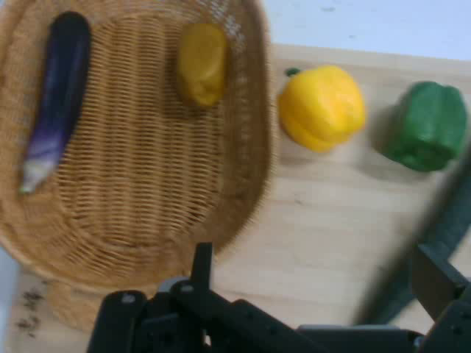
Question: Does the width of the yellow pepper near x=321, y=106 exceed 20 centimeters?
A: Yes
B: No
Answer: B

